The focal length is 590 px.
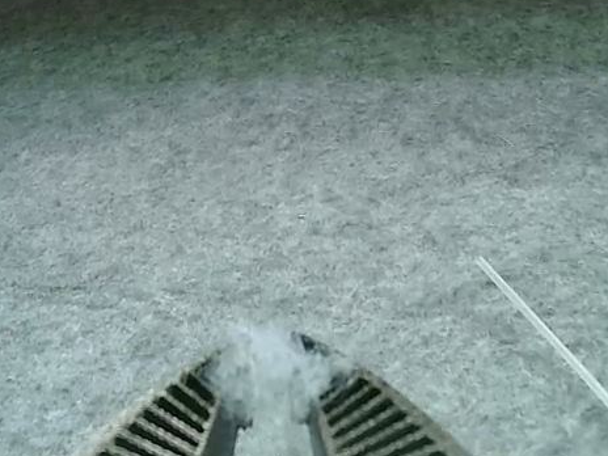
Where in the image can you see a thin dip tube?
(579, 366)

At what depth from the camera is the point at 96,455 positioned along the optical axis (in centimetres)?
9.0

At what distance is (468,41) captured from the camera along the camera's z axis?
0.322 meters

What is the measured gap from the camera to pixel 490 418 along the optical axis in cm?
19.0

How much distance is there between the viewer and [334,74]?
12.48 inches

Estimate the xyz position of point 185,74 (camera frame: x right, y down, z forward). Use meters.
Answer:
(-0.066, -0.086, 0.334)

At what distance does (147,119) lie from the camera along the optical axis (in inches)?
12.26

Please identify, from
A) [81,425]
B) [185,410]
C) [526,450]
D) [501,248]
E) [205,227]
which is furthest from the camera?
[205,227]

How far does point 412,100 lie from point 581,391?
0.522 feet

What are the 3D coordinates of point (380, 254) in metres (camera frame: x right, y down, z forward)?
(0.031, 0.011, 0.237)

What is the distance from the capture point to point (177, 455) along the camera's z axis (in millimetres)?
95

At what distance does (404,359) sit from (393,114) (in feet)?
0.432

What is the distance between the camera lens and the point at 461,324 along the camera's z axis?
0.213 m

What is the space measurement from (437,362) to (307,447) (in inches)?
2.10

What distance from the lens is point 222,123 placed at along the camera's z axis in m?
0.302

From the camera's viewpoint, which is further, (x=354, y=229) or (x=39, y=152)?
(x=39, y=152)

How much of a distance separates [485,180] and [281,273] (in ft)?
0.317

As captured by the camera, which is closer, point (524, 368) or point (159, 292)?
point (524, 368)
